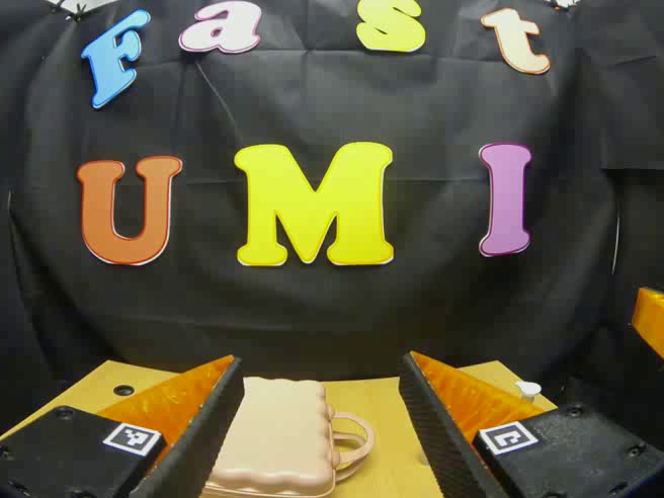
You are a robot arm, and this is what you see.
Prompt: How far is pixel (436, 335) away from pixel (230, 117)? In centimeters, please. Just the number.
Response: 73.1

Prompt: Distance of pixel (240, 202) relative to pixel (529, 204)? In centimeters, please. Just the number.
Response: 67.1

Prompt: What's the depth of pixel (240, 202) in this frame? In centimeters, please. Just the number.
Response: 64.6

